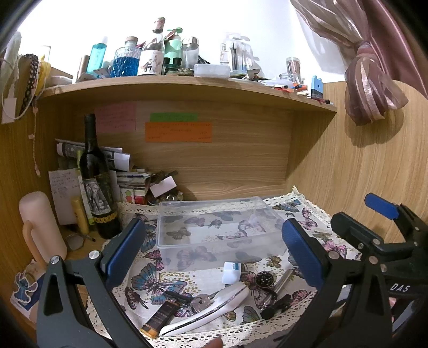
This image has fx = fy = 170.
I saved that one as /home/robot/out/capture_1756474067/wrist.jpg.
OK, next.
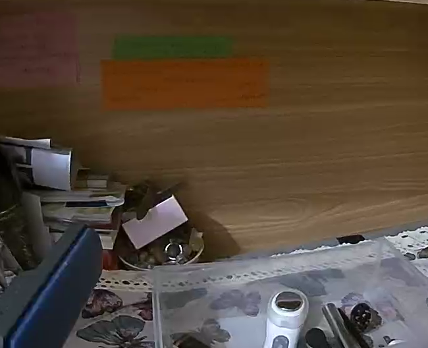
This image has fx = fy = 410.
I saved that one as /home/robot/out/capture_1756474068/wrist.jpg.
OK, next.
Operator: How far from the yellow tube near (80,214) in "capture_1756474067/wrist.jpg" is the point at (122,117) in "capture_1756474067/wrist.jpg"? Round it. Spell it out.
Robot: Thirty centimetres.
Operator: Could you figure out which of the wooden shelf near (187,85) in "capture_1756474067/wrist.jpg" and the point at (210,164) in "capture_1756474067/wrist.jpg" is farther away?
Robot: The point at (210,164) in "capture_1756474067/wrist.jpg".
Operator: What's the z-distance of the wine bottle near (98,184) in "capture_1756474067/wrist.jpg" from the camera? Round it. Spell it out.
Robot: Twenty-eight centimetres.
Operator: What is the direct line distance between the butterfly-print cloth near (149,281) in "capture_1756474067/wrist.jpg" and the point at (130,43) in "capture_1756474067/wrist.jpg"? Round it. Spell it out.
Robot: Forty-seven centimetres.
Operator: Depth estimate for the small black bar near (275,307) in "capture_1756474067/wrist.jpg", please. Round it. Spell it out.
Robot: Eighteen centimetres.
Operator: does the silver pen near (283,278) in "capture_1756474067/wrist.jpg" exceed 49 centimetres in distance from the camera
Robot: Nope.
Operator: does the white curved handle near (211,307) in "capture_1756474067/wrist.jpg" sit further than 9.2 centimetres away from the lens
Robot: Yep.
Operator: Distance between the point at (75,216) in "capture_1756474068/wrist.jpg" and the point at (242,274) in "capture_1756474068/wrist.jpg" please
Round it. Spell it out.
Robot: Twenty-one centimetres.
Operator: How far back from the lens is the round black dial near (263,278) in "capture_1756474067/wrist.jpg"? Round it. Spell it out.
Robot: Twenty-four centimetres.
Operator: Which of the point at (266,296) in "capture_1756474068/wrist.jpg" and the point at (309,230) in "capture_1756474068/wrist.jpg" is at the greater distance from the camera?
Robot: The point at (309,230) in "capture_1756474068/wrist.jpg".
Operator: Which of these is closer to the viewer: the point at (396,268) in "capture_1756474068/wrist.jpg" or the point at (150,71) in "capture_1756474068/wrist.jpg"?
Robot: The point at (396,268) in "capture_1756474068/wrist.jpg".
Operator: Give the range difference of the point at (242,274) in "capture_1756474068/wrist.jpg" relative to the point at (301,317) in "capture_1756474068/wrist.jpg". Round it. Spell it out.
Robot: Eleven centimetres.
